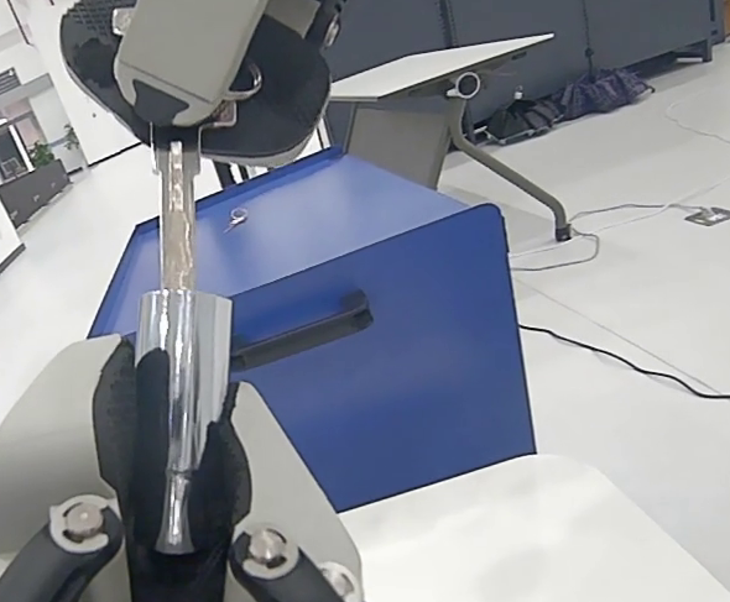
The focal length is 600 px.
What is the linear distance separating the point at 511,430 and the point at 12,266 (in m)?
6.59

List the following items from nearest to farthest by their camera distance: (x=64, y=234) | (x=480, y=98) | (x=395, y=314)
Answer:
(x=395, y=314)
(x=480, y=98)
(x=64, y=234)

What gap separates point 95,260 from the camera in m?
4.90

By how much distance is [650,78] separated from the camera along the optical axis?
5.08 metres

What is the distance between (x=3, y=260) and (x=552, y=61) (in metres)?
5.35

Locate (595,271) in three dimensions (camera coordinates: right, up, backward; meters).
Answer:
(0.779, 0.090, -2.401)

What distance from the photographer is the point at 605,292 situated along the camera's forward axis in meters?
2.23

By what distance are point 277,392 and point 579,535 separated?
0.28 m

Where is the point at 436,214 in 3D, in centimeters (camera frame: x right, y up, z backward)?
(6.2, 7.8, -60.8)

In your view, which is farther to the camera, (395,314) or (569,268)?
(569,268)

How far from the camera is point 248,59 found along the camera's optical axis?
0.431 feet

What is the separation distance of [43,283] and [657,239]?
438.8 centimetres

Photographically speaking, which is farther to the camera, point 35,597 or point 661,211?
point 661,211

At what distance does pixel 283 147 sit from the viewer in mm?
131

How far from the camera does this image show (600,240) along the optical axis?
2.65 meters

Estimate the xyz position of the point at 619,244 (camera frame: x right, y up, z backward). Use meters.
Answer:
(0.904, 0.193, -2.561)

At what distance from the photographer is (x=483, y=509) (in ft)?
1.76

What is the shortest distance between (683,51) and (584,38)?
92.3cm

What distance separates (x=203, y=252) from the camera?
776mm

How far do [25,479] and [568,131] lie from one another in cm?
455.2

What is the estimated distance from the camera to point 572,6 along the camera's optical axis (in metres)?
4.50

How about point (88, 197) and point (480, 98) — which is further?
point (88, 197)

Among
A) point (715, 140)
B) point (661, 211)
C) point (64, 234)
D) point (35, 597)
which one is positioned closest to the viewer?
point (35, 597)
